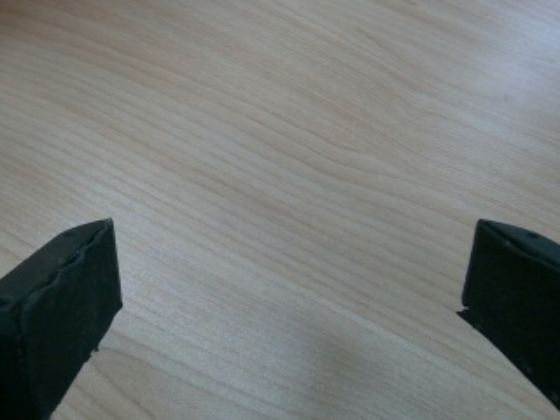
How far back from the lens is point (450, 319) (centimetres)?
14.6 centimetres
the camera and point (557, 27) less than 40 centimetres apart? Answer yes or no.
Yes
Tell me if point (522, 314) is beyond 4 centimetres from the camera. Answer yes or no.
Yes
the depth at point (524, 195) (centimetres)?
18.9 centimetres
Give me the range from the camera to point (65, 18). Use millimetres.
188 millimetres
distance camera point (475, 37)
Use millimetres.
256 millimetres
